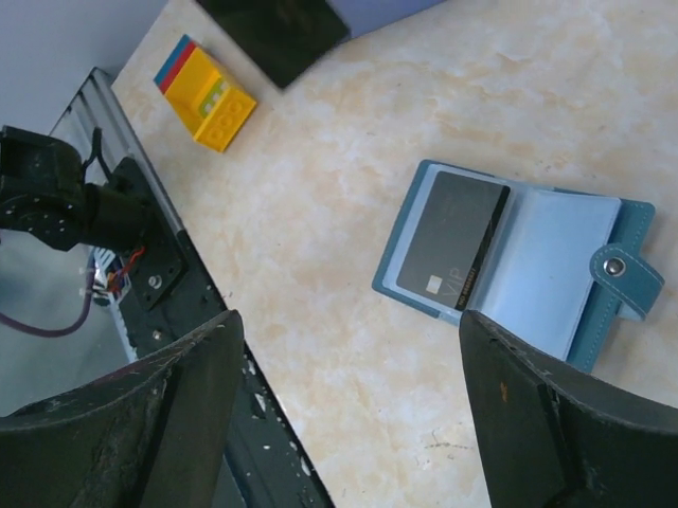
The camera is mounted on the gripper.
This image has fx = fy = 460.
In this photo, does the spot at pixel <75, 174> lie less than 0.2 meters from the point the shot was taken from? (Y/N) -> N.
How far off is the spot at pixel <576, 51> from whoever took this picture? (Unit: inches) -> Approximately 11.6 inches.
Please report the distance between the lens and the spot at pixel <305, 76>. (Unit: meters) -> Approximately 0.432 meters.
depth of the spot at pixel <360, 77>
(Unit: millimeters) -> Approximately 394 millimeters.
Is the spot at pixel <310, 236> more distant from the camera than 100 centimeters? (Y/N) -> N.
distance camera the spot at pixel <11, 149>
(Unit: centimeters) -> Approximately 39.9 centimeters.
